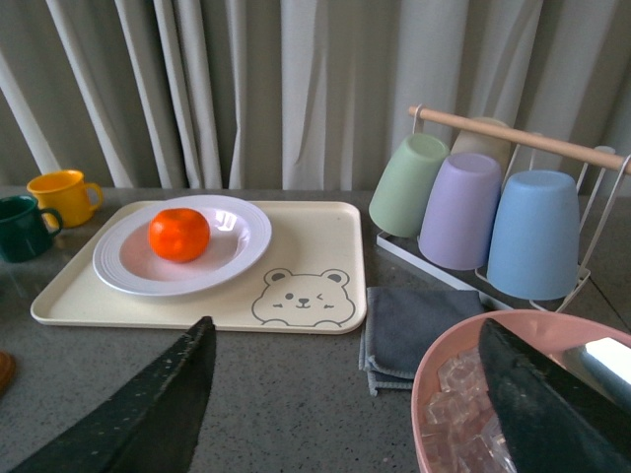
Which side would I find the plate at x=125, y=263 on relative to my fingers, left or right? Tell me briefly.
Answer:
For the plate at x=125, y=263, it's left.
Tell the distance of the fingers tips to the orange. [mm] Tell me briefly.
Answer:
414 mm in a straight line.
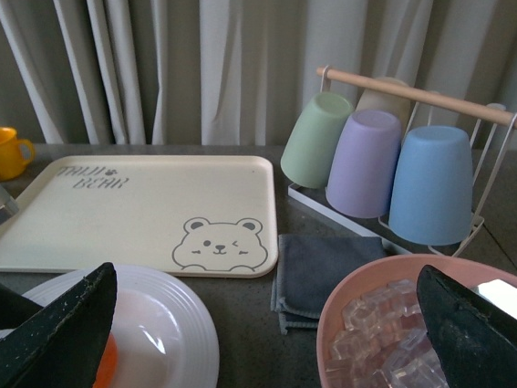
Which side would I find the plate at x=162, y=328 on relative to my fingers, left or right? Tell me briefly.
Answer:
For the plate at x=162, y=328, it's left.
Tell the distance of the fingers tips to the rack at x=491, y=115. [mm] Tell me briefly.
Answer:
372 mm in a straight line.
